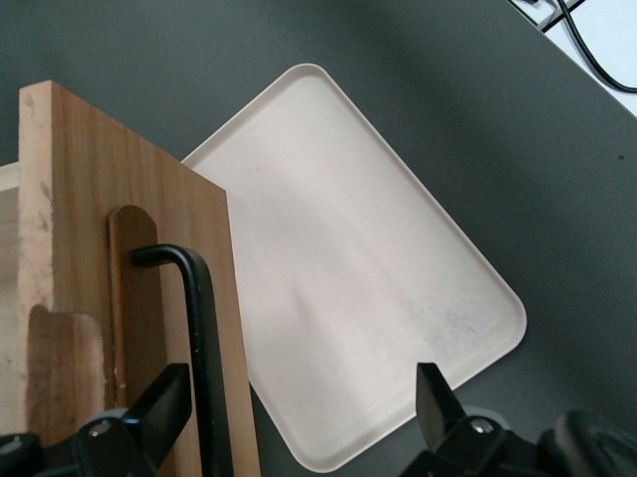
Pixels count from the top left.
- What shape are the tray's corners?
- Rounded
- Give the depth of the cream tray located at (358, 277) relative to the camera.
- 40.5 centimetres
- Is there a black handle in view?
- Yes, there is.
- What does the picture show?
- A cream rectangular tray lies on a dark grey surface beside a wooden piece with a black handle, with black gripper parts at the bottom edge.
